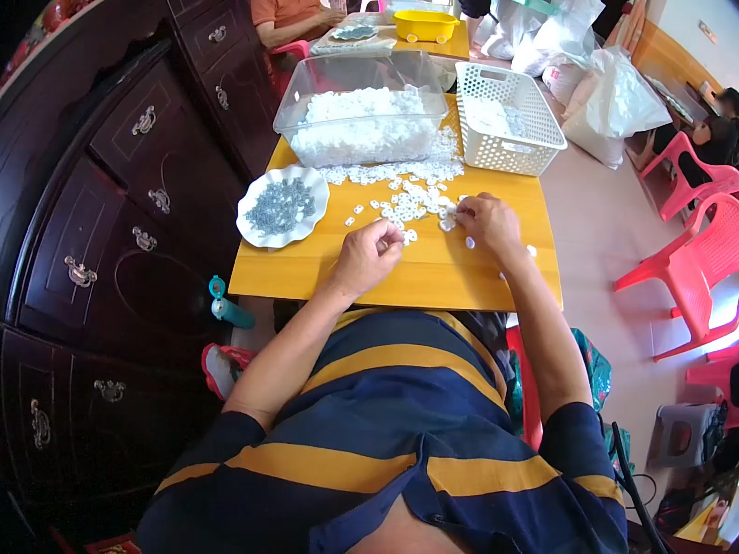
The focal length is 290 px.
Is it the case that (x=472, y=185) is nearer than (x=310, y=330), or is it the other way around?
(x=310, y=330)

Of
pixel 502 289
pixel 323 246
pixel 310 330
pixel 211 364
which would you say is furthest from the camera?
pixel 211 364

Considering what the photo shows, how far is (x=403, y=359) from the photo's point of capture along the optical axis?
328mm

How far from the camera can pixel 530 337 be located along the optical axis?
343 millimetres

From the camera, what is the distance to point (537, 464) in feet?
0.65

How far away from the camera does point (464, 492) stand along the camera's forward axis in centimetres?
16.8

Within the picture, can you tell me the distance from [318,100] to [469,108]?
37.1 centimetres

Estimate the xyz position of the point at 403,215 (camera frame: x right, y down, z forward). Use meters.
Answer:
(0.060, -0.109, 0.494)

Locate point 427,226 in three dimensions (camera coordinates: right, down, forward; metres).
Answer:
(0.101, -0.089, 0.484)

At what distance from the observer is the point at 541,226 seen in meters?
0.47

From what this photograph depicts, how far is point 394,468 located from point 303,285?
0.33 meters

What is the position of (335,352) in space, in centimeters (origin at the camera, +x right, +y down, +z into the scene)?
(-5.1, 11.2, 41.5)

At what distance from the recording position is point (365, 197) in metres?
0.52

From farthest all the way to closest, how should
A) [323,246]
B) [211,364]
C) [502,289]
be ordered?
1. [211,364]
2. [323,246]
3. [502,289]

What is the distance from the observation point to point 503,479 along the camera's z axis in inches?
7.06

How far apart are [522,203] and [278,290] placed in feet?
1.57

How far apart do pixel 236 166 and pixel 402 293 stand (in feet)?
2.51

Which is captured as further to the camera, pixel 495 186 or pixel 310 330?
pixel 495 186

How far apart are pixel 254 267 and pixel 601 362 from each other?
86.9 centimetres

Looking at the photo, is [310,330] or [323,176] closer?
[310,330]

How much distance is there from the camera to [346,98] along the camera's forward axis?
579mm

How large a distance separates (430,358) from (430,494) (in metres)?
0.18

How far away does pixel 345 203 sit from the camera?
20.44 inches
